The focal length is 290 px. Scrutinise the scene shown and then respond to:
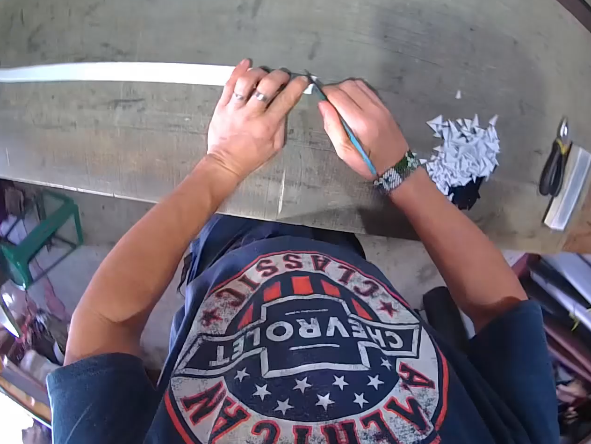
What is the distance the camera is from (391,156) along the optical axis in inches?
11.96

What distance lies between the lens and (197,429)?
6.00 inches

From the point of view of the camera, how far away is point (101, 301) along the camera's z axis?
0.688ft

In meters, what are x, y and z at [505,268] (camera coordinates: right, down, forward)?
(0.238, 0.057, 0.260)

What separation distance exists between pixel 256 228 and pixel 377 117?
0.950ft

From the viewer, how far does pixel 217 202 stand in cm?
33.4

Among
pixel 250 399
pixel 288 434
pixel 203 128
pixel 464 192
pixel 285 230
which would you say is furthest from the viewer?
pixel 285 230

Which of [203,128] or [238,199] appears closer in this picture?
[203,128]

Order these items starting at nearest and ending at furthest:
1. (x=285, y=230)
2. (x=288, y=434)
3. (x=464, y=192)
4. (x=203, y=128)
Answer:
(x=288, y=434) → (x=203, y=128) → (x=464, y=192) → (x=285, y=230)

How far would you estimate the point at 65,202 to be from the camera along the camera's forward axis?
4.224ft

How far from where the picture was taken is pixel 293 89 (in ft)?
1.040

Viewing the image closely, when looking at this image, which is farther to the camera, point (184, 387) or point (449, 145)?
point (449, 145)

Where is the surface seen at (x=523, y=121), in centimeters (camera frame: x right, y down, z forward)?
(38.1, -16.0, 34.5)

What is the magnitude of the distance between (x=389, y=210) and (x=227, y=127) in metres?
0.267

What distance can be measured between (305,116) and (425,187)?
0.180 metres

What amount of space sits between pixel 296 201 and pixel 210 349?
0.254 meters

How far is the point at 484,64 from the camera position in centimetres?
30.7

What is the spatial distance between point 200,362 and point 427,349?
0.201 m

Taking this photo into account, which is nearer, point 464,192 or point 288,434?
point 288,434

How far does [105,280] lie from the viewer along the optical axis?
21.9cm

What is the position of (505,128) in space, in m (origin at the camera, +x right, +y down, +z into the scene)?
(0.341, -0.145, 0.357)

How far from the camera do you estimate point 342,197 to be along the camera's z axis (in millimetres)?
419

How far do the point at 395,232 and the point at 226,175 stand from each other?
0.904 feet
